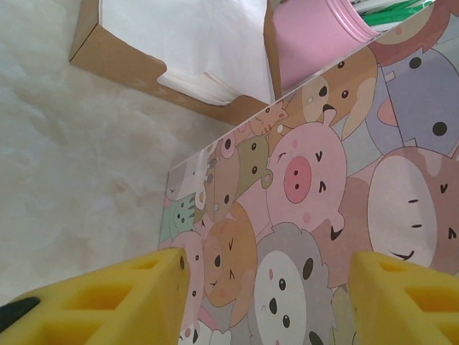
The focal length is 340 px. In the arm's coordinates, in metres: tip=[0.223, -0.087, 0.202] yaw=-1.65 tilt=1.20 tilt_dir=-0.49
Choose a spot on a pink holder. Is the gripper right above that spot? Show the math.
Pink holder: pixel (320, 28)
Spot straight below the gripper: (48, 312)
Gap right in the image ≈ 0.161 m
Gap up in the image ≈ 0.312 m
Image right, in the arm's axes = (cos(yaw), sin(yaw)) = (cos(-1.65), sin(-1.65)) = (-0.079, -0.997)
Image up, in the arm's axes = (-sin(yaw), cos(yaw)) = (0.997, -0.079)
Move = gap right · image right + gap up · image up = 0.161 · (-0.079, -0.997) + 0.312 · (0.997, -0.079) = (0.298, -0.185) m
Target = tip + move = (0.223, -0.087) + (0.298, -0.185) = (0.521, -0.272) m
Distance to move = √(0.298² + (-0.185)²) = 0.351 m
Lined up (within 0.02 m)? 0.351 ≥ 0.02, so no
